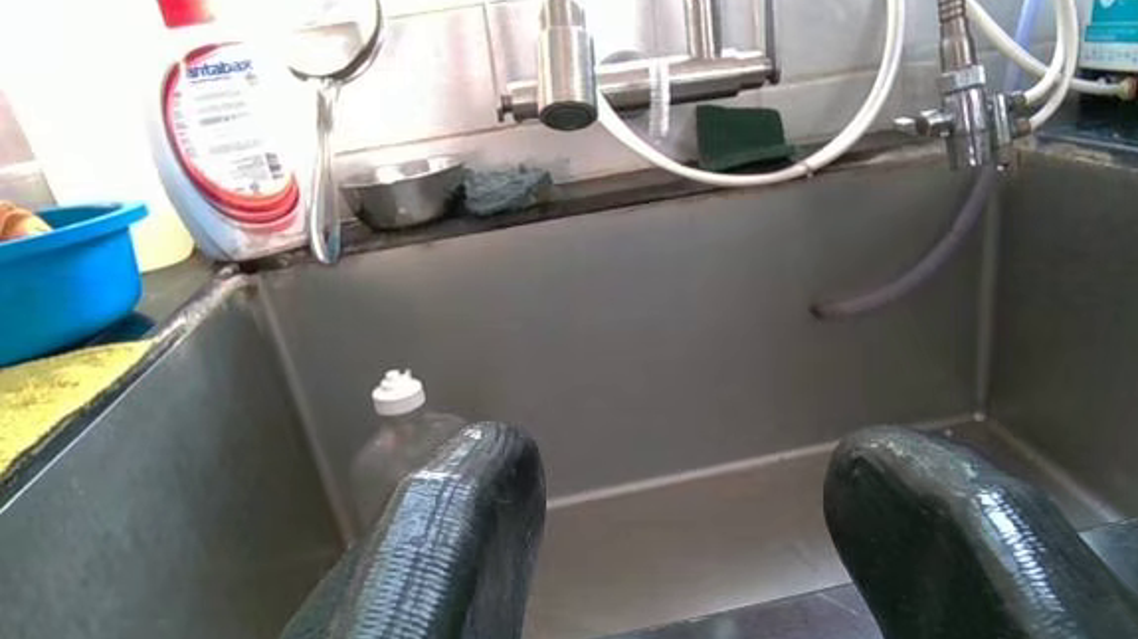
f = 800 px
To set a sponge in the opposite half of the image from the bottle at (x=218, y=119), should the robot put it in the left or right half?
(1) right
(2) left
(1) right
Which way, left or right, should you tell someone standing behind the camera and facing the same way to turn so the bottle at (x=218, y=119) is straight ahead?
(1) right
(2) left
(2) left
